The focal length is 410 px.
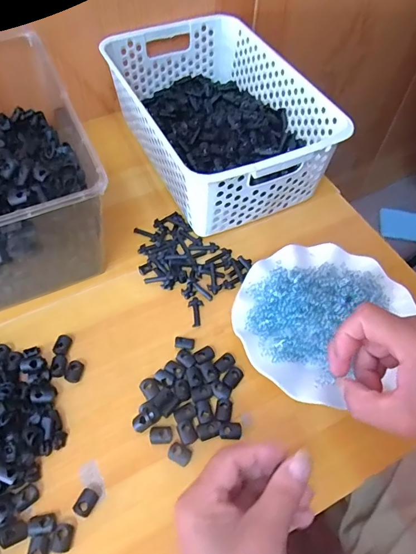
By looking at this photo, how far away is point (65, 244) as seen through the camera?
1.392ft

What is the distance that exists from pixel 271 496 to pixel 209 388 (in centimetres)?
14.0

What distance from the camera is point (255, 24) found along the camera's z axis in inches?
25.37

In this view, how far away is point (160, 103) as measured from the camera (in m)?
0.604

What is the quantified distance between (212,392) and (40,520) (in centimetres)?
17.6

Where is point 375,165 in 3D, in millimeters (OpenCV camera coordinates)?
(537, -359, 1333)

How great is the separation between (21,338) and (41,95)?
327mm

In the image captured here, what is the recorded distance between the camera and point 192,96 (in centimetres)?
61.3

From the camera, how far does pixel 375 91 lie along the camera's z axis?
1.142 m

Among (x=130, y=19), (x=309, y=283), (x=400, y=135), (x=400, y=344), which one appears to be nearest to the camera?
(x=400, y=344)

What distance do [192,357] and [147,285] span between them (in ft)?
0.336

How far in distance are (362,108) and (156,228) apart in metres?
0.984

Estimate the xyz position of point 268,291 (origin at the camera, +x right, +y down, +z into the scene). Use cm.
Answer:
(6.3, 1.6, 43.5)

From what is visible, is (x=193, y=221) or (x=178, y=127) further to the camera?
(x=178, y=127)

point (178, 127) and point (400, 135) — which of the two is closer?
point (178, 127)

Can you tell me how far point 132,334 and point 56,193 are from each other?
0.164 metres

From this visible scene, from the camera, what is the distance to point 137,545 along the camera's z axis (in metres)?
0.339

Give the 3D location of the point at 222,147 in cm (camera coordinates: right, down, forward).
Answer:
(1.9, -16.7, 53.8)

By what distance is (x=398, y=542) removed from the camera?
0.401m

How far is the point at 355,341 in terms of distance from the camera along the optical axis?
0.297m

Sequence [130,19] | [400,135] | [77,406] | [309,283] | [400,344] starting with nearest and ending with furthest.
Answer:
1. [400,344]
2. [77,406]
3. [309,283]
4. [130,19]
5. [400,135]

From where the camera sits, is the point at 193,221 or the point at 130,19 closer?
the point at 193,221

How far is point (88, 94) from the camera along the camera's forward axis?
0.612 meters
